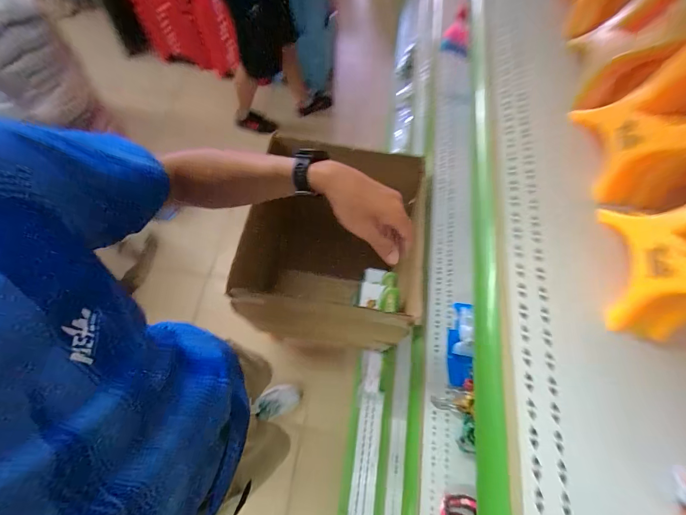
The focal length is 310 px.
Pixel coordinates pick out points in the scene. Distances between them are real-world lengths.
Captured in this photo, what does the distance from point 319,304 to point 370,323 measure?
0.431 feet

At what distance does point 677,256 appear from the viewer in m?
0.315

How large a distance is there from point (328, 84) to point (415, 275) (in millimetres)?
2128

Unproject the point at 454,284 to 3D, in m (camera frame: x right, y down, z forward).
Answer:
(0.247, 0.059, 0.694)

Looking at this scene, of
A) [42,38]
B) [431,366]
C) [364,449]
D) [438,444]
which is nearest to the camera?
[438,444]

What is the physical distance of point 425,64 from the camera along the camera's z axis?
1373 millimetres

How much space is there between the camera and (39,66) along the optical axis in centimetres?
142.0

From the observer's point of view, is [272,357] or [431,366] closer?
[431,366]

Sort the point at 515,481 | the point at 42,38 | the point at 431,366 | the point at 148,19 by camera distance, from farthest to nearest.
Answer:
the point at 148,19 → the point at 42,38 → the point at 431,366 → the point at 515,481

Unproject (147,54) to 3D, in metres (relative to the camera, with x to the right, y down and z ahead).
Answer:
(-1.371, -1.423, 2.213)

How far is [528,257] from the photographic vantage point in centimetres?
37.8

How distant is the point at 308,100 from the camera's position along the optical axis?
83.18 inches

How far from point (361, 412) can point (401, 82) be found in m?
1.828

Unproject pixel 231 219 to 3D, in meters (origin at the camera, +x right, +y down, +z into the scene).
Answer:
(-0.591, -0.201, 1.664)

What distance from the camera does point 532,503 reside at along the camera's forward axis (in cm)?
28.3

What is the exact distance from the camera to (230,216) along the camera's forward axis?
1.652 m

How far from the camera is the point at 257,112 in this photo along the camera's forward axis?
222.8 cm

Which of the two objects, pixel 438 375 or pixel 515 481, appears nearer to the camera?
pixel 515 481

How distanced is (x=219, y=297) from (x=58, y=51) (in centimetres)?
132.8

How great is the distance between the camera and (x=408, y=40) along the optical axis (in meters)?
2.282

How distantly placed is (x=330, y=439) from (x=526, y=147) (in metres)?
1.386

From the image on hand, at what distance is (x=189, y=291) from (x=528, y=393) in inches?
66.49

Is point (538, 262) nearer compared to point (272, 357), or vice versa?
point (538, 262)
